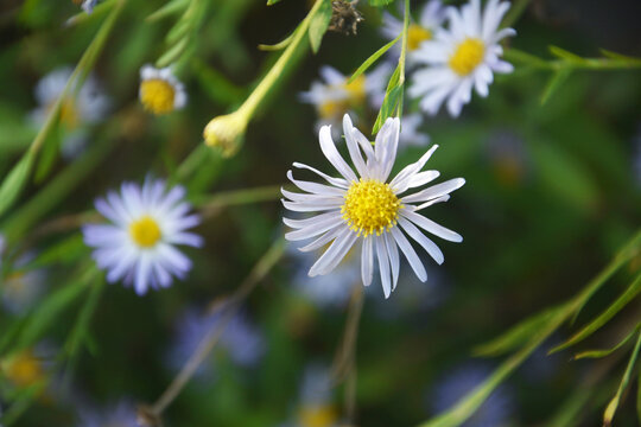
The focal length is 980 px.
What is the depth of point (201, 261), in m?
0.261
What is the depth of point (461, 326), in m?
0.264
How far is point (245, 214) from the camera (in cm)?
24.9
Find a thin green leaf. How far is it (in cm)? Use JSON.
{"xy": [518, 335], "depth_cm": 17.5}
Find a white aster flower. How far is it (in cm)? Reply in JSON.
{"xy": [368, 205], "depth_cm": 15.2}
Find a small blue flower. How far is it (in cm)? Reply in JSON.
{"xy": [228, 343], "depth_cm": 26.3}
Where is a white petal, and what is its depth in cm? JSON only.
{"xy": [384, 265], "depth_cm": 15.4}
